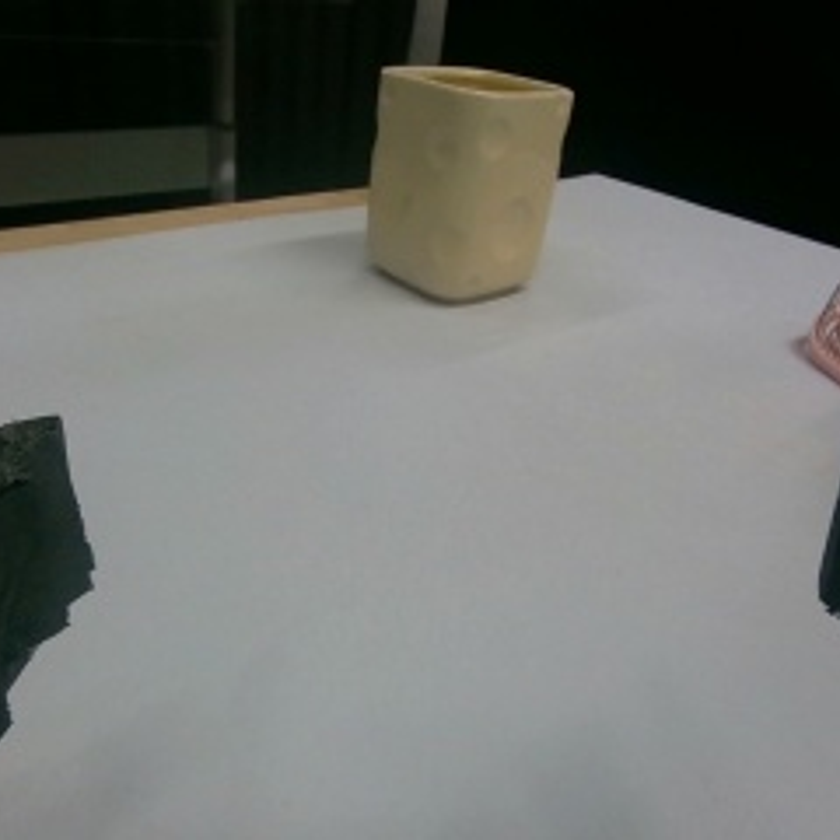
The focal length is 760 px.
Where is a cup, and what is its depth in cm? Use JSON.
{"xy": [474, 124], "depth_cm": 36.2}
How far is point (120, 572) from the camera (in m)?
0.21
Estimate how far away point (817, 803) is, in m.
0.18
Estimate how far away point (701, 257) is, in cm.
54.1
